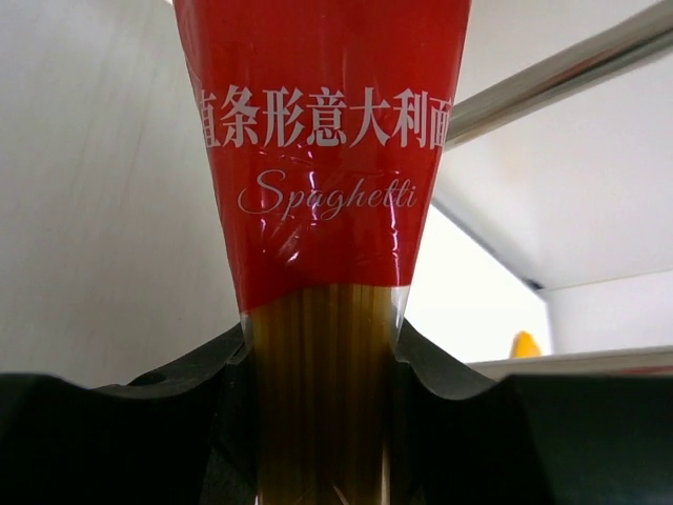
- At what distance from the camera does the held red pack at (326, 158) appear? Use a full sentence.
- From the lens, the held red pack at (326, 158) is about 79mm away.
- From the camera's point of view, is the spot at pixel (550, 17) or the spot at pixel (489, 150) farther away? Use a full sentence.
- When the spot at pixel (489, 150) and the spot at pixel (550, 17) are compared by camera distance, the farther is the spot at pixel (489, 150).
- Estimate the camera's range to the spot at pixel (303, 442). Use a full sentence.
- The spot at pixel (303, 442) sits 88mm from the camera.
